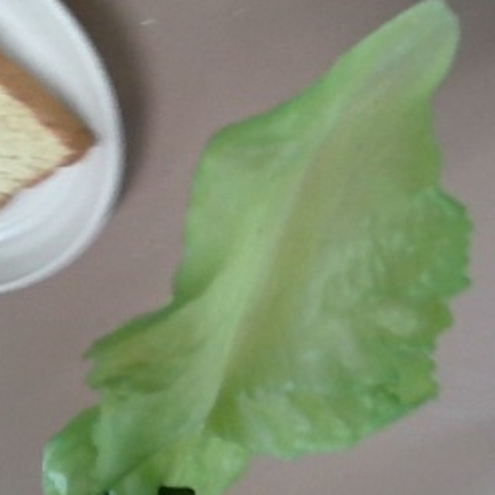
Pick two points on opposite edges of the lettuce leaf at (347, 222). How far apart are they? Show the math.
Real size ≈ 9.4 cm
Endpoints: (195, 487), (455, 36)
Size in pixels = sqrt((455 - 195)^2 + (487 - 36)^2) = 521 px
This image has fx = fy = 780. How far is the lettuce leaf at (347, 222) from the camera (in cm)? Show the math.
Depth = focal length * real size / size in pixels = 780 * 9.4 / 521 = 14.1 cm
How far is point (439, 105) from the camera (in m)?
0.344
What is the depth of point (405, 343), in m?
0.144
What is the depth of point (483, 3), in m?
0.312
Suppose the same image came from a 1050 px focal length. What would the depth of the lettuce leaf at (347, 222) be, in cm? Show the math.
Depth = focal length * real size / size in pixels = 1050 * 9.4 / 521 = 18.9 cm
